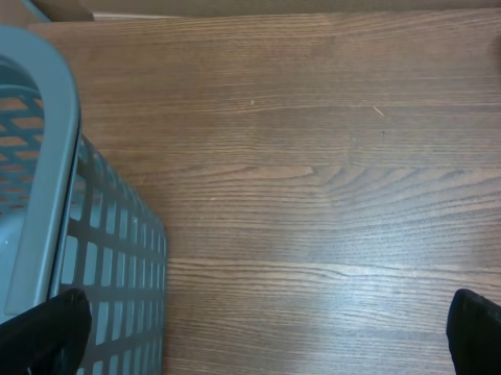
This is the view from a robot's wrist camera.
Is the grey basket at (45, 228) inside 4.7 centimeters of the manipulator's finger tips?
No
